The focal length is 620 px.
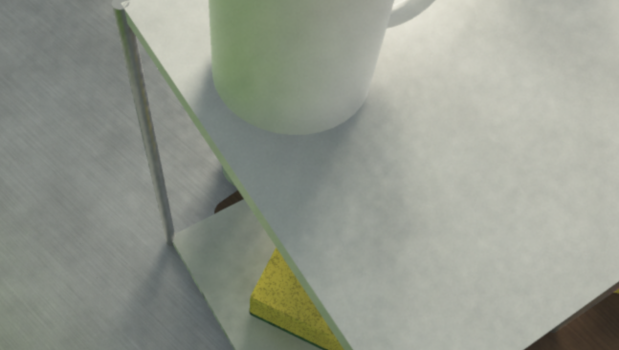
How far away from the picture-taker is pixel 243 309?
1.770ft

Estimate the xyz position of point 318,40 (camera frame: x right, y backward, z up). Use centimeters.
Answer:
(0.3, -23.8, 5.1)

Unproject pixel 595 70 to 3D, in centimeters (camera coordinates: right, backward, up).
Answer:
(14.9, -33.1, 5.5)

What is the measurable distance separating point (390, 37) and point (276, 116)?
0.292 feet

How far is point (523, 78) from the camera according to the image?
323mm

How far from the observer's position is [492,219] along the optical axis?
0.912ft

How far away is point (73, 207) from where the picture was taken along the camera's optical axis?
585mm

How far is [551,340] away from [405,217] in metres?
0.362

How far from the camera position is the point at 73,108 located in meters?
0.643

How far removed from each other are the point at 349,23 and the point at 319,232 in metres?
0.088

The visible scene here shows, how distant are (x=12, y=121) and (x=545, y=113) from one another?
20.72 inches

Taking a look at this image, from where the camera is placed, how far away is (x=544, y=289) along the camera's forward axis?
26.3 cm

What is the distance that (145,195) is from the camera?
599 mm

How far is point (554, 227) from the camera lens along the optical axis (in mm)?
279

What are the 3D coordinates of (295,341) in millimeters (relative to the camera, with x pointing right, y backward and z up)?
(-12, -530, -142)

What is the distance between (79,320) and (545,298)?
0.406m

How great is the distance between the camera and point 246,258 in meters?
0.564

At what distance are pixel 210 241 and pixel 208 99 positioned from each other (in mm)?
292
